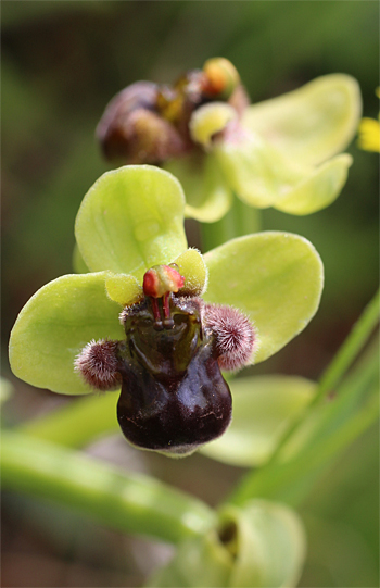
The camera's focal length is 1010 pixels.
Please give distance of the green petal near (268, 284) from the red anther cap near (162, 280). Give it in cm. 1.0
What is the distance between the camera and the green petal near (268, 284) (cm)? 6.9
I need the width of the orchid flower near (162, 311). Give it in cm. 2.1
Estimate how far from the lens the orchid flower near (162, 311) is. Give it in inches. 2.5
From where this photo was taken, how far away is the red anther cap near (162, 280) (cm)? 6.2
